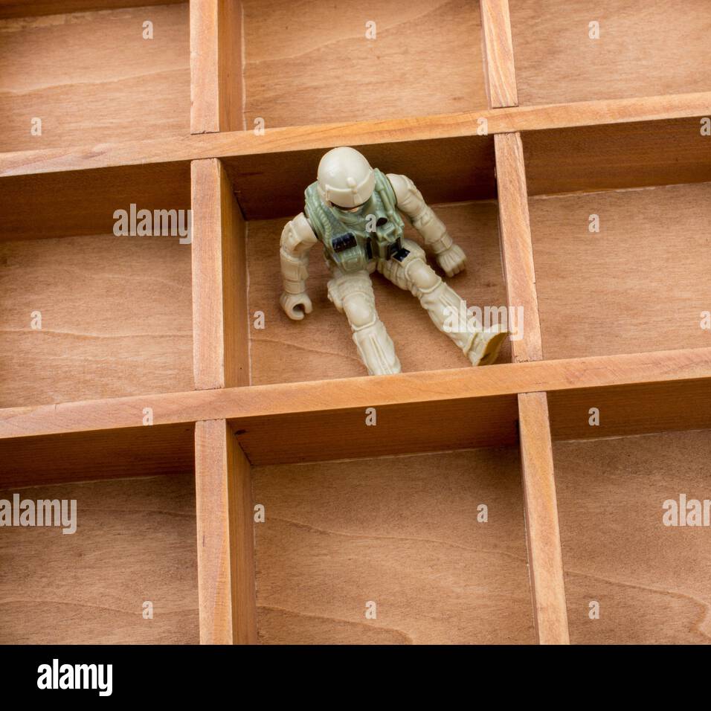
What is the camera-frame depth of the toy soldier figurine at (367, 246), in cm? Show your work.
Edge pixels: (324, 154), (492, 363)
Real size across the view ≈ 5.4 cm
Size in pixels = √((492 − 324)² + (363 − 154)²) = 268 px
Focal length ≈ 1160 px
Depth = focal length × real size ÷ size in pixels = 1160 × 5.4 ÷ 268 = 23.4 cm
